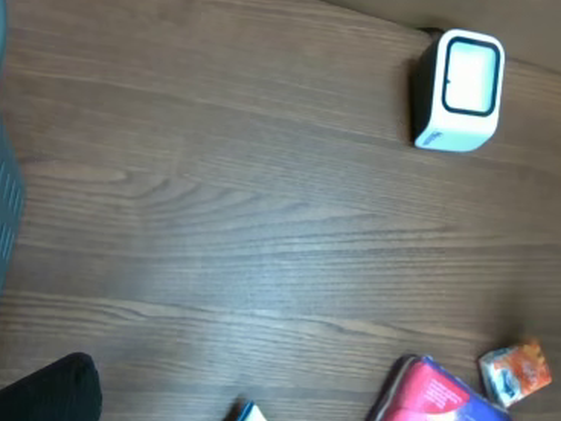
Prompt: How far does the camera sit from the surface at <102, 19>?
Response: 21.2 inches from the camera.

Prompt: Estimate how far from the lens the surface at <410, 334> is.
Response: The camera is 21.3 inches from the surface at <410, 334>.

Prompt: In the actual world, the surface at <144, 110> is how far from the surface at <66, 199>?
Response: Just about 4.5 inches.

